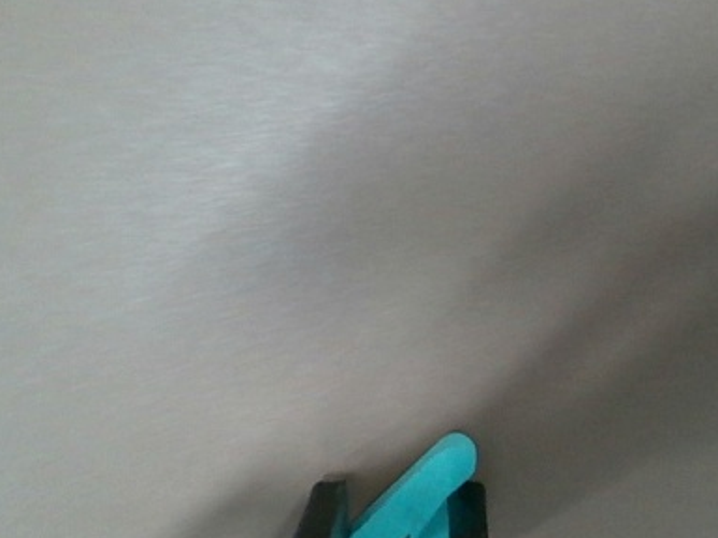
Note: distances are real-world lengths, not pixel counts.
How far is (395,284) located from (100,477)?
79 millimetres

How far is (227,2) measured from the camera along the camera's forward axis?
5.87 inches

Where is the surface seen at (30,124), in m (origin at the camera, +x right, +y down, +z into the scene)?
(-0.068, -0.030, 0.158)

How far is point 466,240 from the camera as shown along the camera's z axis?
151mm

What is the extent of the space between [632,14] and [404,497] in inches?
4.28

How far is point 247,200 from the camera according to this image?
15.5 centimetres

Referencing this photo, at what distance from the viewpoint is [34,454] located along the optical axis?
0.170 meters

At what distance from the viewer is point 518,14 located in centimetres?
14.2

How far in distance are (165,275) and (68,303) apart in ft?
0.073

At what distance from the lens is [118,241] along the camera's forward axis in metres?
0.160

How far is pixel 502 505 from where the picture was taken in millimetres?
159

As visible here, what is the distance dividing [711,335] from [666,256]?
0.020 m

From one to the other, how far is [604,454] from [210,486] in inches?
3.44

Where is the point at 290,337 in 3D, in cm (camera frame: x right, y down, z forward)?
(-1.4, 1.5, 15.9)

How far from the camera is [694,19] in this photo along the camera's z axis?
0.138 m

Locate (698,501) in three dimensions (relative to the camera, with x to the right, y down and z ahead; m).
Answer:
(0.075, 0.052, 0.153)

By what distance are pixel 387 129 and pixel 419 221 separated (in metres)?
0.020

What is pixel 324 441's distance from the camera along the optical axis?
161mm
